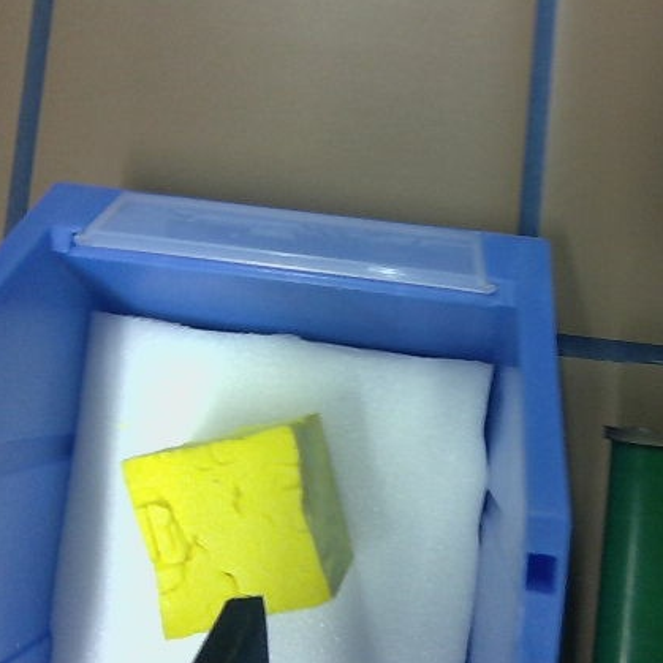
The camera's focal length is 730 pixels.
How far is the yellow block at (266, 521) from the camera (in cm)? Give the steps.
True span ≈ 7.2 cm
Opposite edges: (145, 551), (339, 504)
Apparent span = √((339 - 145)² + (551 - 504)²) = 200 px
Distance = focal length × true span / apparent span = 730 × 7.2 / 200 = 26.3 cm
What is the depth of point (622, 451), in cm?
27.5
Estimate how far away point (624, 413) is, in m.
0.336
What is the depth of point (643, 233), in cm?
34.1
